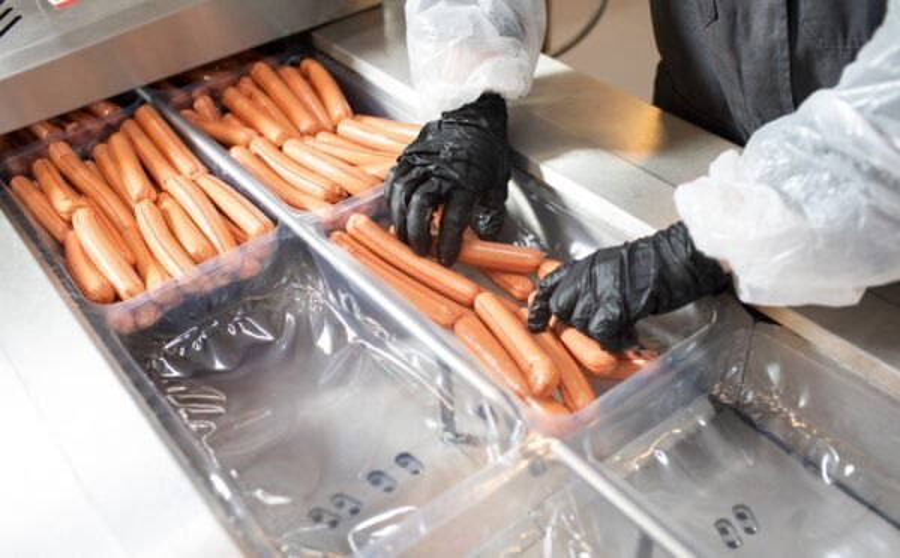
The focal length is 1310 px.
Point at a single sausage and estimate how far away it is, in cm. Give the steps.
Pixel: (411, 261)
Edges: (347, 221), (474, 300)
Size in the image = √((474 - 347)² + (300 - 221)²) = 150 px
Actual size ≈ 13.3 cm
Distance = focal length × actual size / size in the image = 1310 × 13.3 / 150 = 116.2 cm
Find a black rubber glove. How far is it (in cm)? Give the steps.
Pixel: (627, 287)
Edges: (528, 315), (716, 261)
Size in the image = √((716 - 528)² + (315 - 261)²) = 196 px
Actual size ≈ 15.9 cm
Distance = focal length × actual size / size in the image = 1310 × 15.9 / 196 = 106.3 cm
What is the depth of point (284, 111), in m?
1.39
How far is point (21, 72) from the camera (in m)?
1.25
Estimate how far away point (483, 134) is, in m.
1.21
